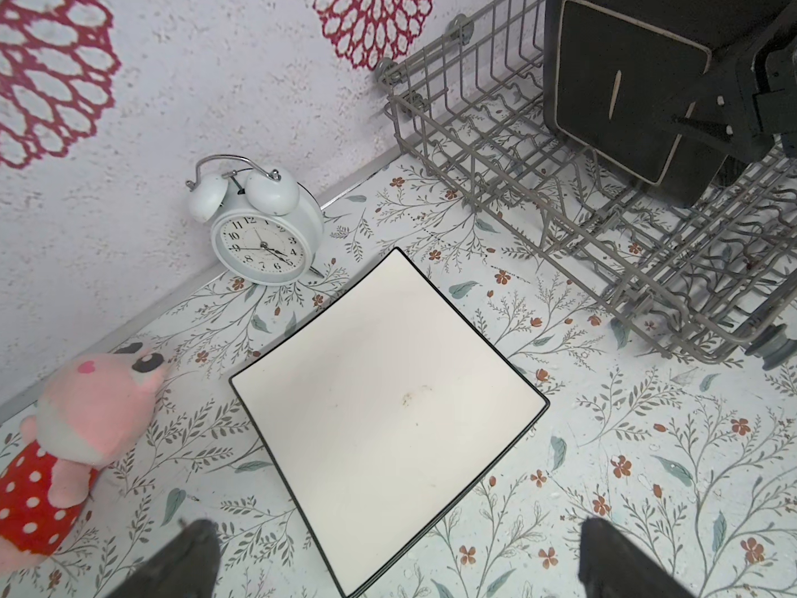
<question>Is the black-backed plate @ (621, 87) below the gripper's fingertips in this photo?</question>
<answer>Nope</answer>
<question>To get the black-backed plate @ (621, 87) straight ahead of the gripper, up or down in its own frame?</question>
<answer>Up</answer>
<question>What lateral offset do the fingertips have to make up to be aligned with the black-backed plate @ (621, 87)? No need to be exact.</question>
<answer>Right 20 cm</answer>
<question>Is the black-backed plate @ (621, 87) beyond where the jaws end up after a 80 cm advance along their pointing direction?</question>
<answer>Nope</answer>
